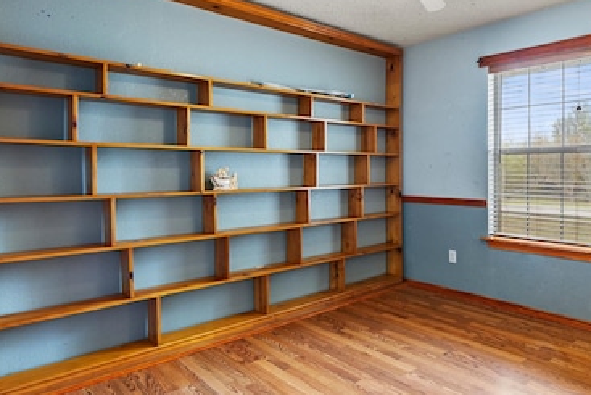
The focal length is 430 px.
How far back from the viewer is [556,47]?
3.09 metres

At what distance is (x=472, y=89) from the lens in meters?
3.81

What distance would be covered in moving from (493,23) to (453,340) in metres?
2.75

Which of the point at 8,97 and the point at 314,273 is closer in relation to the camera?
the point at 8,97

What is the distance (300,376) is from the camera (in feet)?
9.02

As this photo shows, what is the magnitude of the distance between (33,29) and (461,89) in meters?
3.29

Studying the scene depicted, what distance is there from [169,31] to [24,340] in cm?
217

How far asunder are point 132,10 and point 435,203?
10.0 feet

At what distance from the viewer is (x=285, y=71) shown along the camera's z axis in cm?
387

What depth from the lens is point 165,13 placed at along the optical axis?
3287 mm

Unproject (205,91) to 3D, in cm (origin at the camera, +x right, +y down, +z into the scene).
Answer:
(-62, -79, 333)

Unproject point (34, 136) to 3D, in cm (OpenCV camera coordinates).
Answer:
(-149, -38, 290)

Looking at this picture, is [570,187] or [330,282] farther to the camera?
[330,282]

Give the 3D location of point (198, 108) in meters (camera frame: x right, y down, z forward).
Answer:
(-0.65, -0.64, 3.26)

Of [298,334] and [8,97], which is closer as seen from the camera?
[8,97]

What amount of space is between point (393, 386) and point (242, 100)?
2417mm

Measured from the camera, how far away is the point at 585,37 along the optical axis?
2906 millimetres

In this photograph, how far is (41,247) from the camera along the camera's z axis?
2.96 m

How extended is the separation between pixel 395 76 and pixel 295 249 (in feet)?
7.05

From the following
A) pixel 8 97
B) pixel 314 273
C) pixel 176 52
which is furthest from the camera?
pixel 314 273

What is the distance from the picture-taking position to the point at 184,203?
3.45m

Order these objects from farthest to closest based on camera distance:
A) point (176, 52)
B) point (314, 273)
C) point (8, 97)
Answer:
point (314, 273) > point (176, 52) > point (8, 97)

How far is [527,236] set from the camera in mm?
3509
